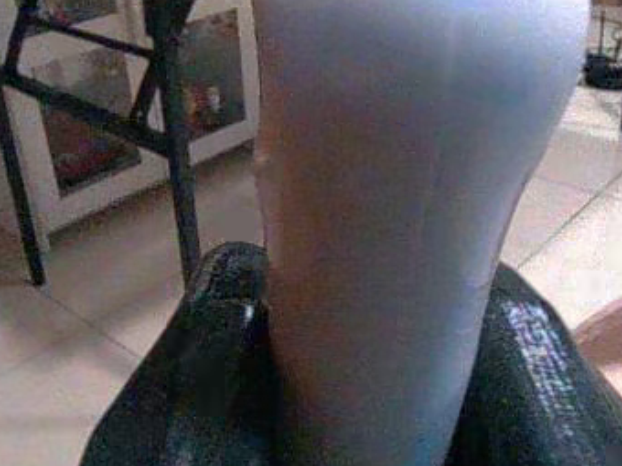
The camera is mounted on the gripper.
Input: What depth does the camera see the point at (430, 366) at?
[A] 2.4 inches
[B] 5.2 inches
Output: A
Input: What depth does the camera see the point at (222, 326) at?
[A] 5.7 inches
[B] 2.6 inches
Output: B
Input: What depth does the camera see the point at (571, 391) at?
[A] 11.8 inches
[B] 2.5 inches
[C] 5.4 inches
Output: B
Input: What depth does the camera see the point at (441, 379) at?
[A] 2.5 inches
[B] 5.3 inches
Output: A
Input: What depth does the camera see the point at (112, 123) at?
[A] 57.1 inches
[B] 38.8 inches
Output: B
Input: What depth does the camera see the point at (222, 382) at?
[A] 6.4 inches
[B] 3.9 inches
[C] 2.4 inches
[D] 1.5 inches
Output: C
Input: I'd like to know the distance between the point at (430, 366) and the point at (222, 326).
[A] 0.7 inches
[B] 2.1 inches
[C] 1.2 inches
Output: A
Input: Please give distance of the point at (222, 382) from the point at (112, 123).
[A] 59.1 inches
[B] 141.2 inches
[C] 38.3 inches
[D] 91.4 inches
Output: C
